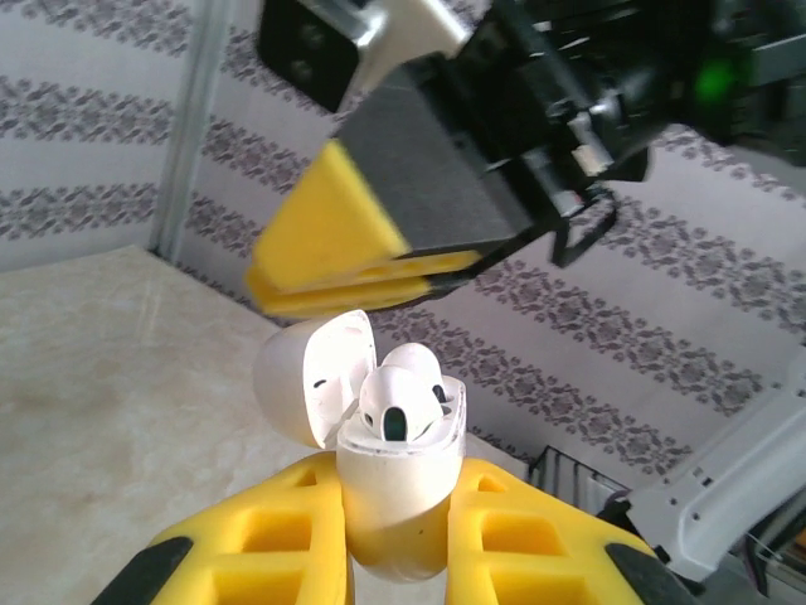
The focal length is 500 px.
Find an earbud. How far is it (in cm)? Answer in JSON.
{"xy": [398, 406], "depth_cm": 7.9}
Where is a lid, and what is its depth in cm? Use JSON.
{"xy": [311, 366], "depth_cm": 8.3}
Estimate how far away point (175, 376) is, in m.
0.58
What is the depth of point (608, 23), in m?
0.20
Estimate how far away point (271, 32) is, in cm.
18.1
